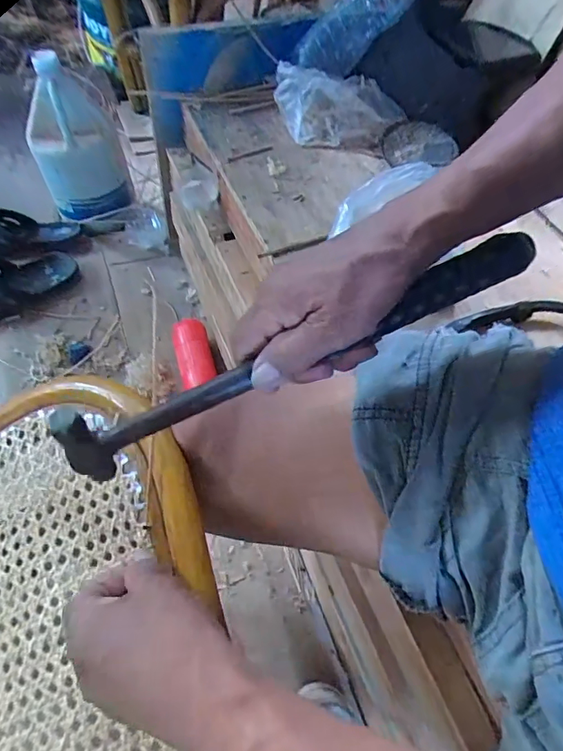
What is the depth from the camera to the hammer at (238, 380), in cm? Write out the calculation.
Edges: (60, 447), (535, 257)
Real size across the view: about 29.3 cm
Size in pixels = sqrt((535 - 60)^2 + (447 - 257)^2) = 512 px
Focal length: about 480 px
Distance = focal length * real size / size in pixels = 480 * 29.3 / 512 = 27.5 cm
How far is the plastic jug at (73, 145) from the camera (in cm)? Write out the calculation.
Edges: (33, 52), (107, 213)
Real size across the view: about 30.9 cm
Size in pixels = sqrt((107 - 33)^2 + (213 - 52)^2) = 177 px
Distance = focal length * real size / size in pixels = 480 * 30.9 / 177 = 83.8 cm
